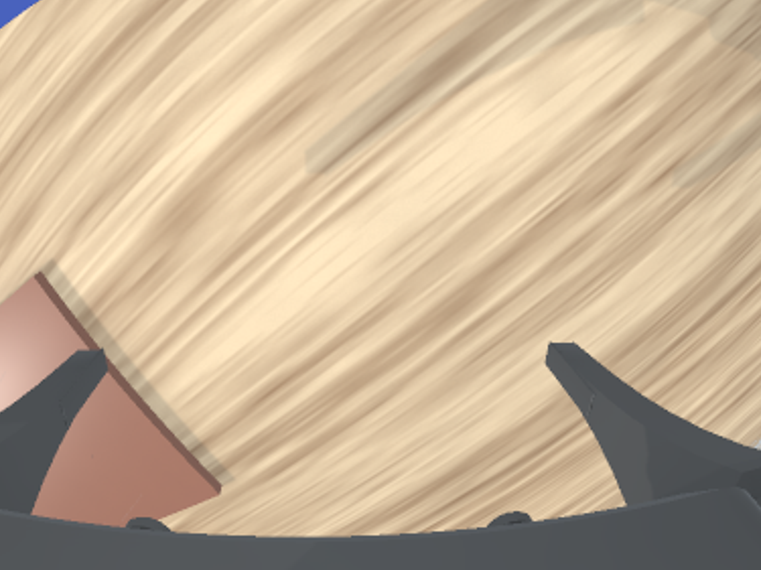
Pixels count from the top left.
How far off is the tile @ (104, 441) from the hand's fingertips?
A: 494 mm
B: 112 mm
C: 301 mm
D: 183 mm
B
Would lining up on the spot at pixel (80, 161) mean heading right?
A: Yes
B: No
B
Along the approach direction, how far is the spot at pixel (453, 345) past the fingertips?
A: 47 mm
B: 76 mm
A
